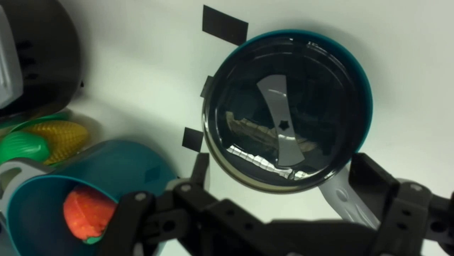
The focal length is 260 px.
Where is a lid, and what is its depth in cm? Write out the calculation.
Position in the image: (287, 104)
Endpoints: (234, 177), (339, 44)
Size in pixels = sqrt((339 - 234)**2 + (177 - 44)**2) = 169 px
True size ~ 11.6 cm
Distance from the camera = focal length * true size / size in pixels = 260 * 11.6 / 169 = 17.8 cm
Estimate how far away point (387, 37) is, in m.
0.179
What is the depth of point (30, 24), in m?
0.162
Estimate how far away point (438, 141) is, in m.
0.195
